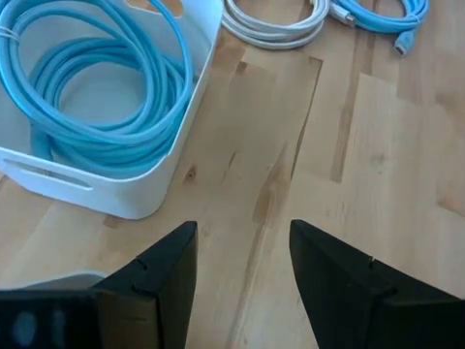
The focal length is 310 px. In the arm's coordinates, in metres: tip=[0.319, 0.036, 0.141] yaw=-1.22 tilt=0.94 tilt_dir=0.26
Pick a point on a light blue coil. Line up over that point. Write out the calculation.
Light blue coil: pixel (87, 82)
Spot straight below the gripper: (208, 310)
Gap right in the picture ≈ -0.122 m
Gap up in the picture ≈ 0.200 m
Picture right, in the arm's axes = (cos(yaw), sin(yaw)) = (cos(-1.22), sin(-1.22)) = (0.344, -0.939)
Picture up, in the arm's axes = (-sin(yaw), cos(yaw)) = (0.939, 0.344)
Move = gap right · picture right + gap up · picture up = -0.122 · (0.344, -0.939) + 0.200 · (0.939, 0.344) = (0.146, 0.183) m
New position = tip + move = (0.319, 0.036) + (0.146, 0.183) = (0.465, 0.219) m
Distance to move = √(0.146² + 0.183²) = 0.234 m
Lined up already (within 0.02 m)? 0.234 ≥ 0.02, so no
